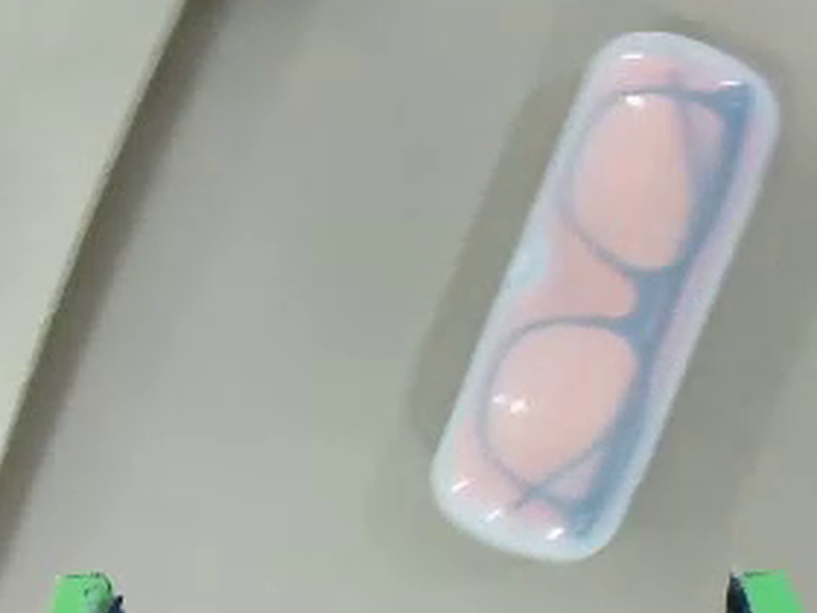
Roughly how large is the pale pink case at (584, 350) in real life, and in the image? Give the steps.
Actual span ≈ 17.3 cm
Edges: (505, 550), (705, 48)
Span in pixels = √((705 − 505)² + (550 − 48)²) = 540 px
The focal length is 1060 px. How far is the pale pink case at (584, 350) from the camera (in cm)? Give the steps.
Depth = focal length × actual span ÷ span in pixels = 1060 × 17.3 ÷ 540 = 34.0 cm
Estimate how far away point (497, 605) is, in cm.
34.1
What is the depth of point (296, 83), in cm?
32.9
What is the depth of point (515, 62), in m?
0.327
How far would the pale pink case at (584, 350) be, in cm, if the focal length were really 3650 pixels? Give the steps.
Depth = focal length × actual span ÷ span in pixels = 3650 × 17.3 ÷ 540 = 116.9 cm
